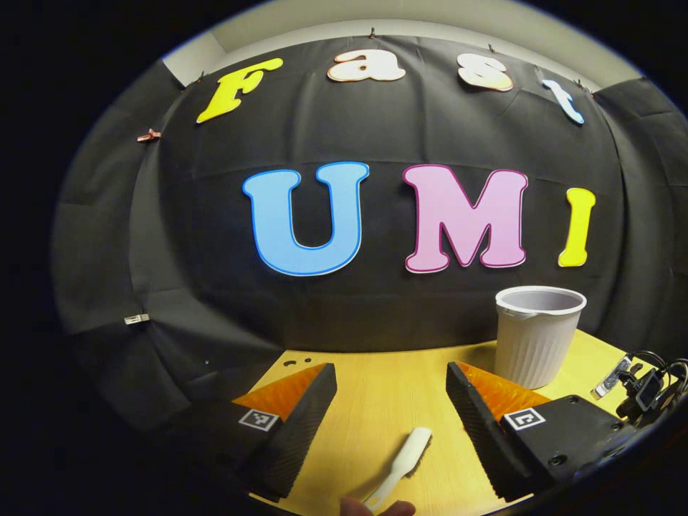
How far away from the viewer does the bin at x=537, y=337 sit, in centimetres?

29

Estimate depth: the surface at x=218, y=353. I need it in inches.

26

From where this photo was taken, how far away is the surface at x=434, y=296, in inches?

20

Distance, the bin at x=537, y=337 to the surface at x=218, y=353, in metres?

0.91

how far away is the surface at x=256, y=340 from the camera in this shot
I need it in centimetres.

62

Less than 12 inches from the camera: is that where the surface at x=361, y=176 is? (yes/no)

no

